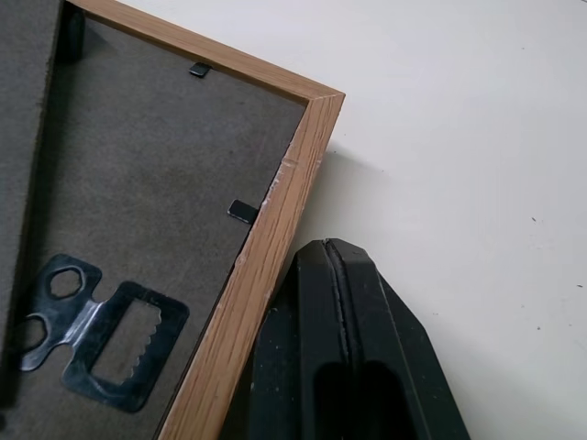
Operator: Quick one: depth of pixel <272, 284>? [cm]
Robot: Around 8.0 centimetres.
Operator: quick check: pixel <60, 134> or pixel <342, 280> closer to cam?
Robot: Pixel <342, 280>.
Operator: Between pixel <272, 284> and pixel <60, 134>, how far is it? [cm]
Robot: Around 6.9 centimetres.
